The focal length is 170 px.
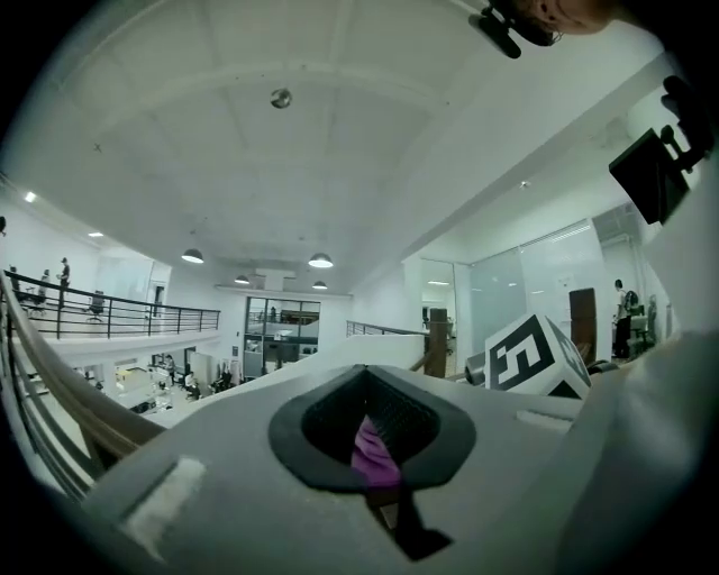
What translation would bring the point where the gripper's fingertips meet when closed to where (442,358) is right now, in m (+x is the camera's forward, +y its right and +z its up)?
(1.524, 0.868, -0.757)

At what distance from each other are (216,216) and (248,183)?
175.6 centimetres

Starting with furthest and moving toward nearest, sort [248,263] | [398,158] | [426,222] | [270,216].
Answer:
[248,263], [270,216], [398,158], [426,222]

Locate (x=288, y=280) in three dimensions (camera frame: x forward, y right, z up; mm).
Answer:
(6662, -2981, 144)

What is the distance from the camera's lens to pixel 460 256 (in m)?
3.362

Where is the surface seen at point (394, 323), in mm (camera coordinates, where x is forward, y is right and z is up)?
(3269, 679, -801)

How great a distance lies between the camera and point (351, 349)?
1.572 meters

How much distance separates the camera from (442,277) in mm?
3357

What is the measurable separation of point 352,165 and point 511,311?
370.5 cm

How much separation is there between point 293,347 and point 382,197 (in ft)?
22.745

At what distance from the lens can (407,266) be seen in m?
2.987

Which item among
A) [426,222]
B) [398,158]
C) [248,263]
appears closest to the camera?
[426,222]

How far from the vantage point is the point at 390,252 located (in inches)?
112.97

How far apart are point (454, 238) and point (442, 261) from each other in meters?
0.679

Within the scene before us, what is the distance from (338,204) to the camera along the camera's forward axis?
11.398 feet

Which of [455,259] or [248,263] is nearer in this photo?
[455,259]

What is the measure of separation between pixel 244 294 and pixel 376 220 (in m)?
6.337

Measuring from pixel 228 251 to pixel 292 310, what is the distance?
142.49 inches

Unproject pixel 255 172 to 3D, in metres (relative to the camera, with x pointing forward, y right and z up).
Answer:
(2.468, -1.910, 2.031)

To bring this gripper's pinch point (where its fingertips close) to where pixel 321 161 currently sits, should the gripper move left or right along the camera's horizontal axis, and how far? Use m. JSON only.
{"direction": "left", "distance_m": 0.648}

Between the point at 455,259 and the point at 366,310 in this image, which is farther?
the point at 366,310

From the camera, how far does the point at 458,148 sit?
1.247m

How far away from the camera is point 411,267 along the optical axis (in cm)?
299.6

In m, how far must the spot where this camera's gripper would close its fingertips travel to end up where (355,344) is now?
1.578

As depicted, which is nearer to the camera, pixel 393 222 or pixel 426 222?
pixel 426 222

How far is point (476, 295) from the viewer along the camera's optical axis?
3146 mm

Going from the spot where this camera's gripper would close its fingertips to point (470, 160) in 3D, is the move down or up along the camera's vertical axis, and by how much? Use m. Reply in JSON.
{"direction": "up", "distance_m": 1.145}
